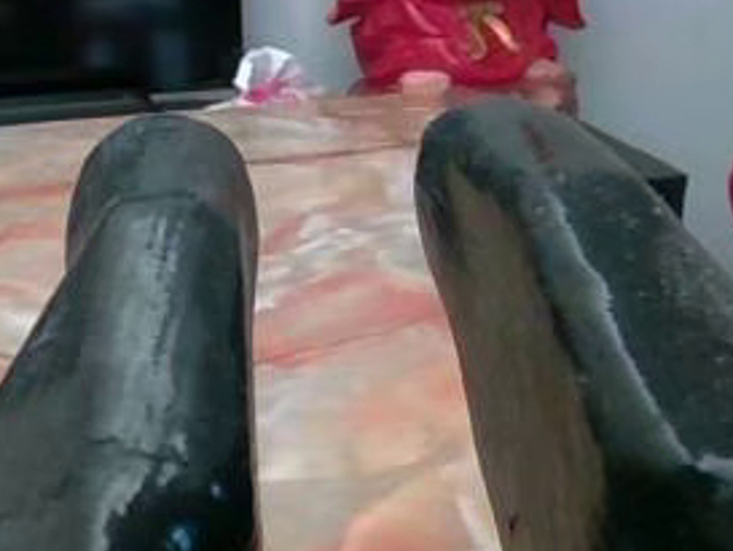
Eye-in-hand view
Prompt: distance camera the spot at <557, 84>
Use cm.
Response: 129.5 cm.

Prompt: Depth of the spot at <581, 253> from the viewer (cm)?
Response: 7.4 cm.

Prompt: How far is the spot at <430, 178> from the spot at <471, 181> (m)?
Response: 0.014 m.

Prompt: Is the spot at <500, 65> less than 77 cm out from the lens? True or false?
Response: False.

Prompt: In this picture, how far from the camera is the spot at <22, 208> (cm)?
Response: 63.0 cm.

